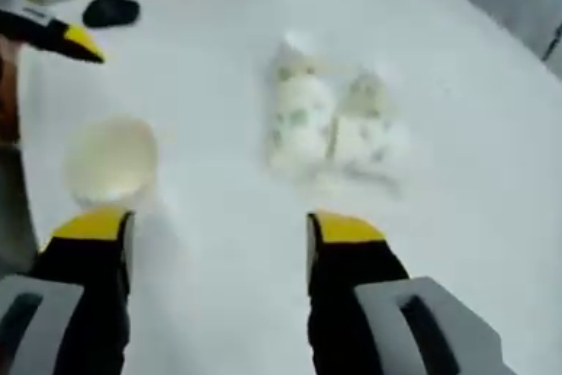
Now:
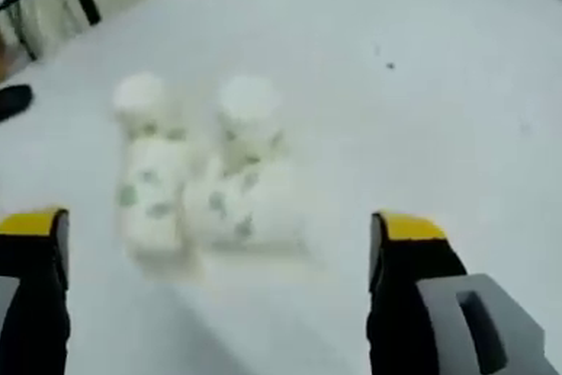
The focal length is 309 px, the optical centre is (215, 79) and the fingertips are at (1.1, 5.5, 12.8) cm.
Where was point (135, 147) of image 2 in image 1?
[301, 81]
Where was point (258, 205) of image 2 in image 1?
[390, 143]
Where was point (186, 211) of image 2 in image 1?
[337, 136]
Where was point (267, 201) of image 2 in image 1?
[397, 139]
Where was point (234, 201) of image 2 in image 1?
[378, 134]
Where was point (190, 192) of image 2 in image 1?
[343, 123]
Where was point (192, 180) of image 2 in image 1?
[343, 115]
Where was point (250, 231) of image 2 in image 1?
[380, 158]
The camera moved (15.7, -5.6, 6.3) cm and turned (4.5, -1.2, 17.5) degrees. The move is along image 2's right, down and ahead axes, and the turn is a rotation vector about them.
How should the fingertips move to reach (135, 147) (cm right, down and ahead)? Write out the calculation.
Same point in image 1: (301, 81)
Lens distortion: small
Corrected for the turn = (301, 81) rotated by (-4.5, 1.2, -17.5) degrees = (308, 78)
Parallax in x = 308 - 135 = 173 px
Pixels from centre = 308 - 215 = 93 px
Depth = (focal length * move right - pixels from centre * move ahead) / parallax = (309 * 15.7 - 93 * 6.3) / 173 = (4851.3 - 585.9) / 173 = 4265.4 / 173 = 24.7 cm
Right of the camera ~ -6.6 cm
Down from the camera ~ 5.7 cm
From the fingertips = (right, down, depth) - fingertips = (-6.6, 5.7, 24.7) - (1.1, 5.5, 12.8) = (-7.7, 0.2, 11.9) cm
Between the fingers? no
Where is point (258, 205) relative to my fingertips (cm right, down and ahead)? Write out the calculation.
Same point in image 1: (390, 143)
Lens distortion: too large to triangulate
Depth by eye ~ 18.6 cm
Right of the camera ~ 2.8 cm
Down from the camera ~ 8.1 cm
From the fingertips = (right, down, depth) - fingertips = (2.8, 8.1, 18.6) - (1.1, 5.5, 12.8) = (1.7, 2.6, 5.8) cm
Between the fingers? no
